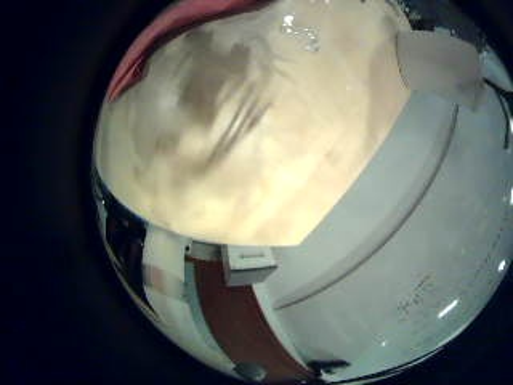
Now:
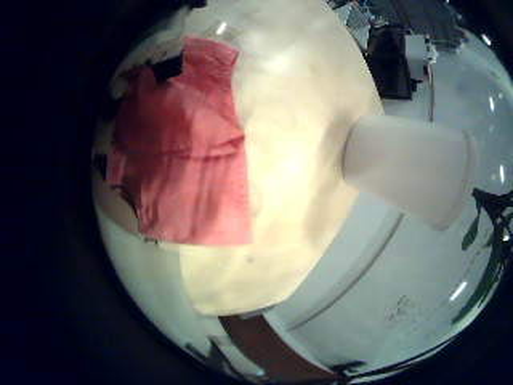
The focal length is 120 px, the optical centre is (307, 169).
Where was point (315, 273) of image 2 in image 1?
[324, 239]
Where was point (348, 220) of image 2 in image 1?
[374, 179]
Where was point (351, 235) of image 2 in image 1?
[376, 195]
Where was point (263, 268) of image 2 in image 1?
[316, 92]
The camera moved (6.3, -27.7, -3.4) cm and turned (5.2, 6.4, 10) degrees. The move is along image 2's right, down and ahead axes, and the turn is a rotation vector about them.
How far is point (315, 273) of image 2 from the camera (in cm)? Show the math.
In image 1: (324, 239)
Lens distortion: too large to triangulate
Estimated depth ≈ 73.5 cm
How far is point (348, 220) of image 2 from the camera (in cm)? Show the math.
In image 1: (374, 179)
Lens distortion: too large to triangulate
Estimated depth ≈ 72.8 cm
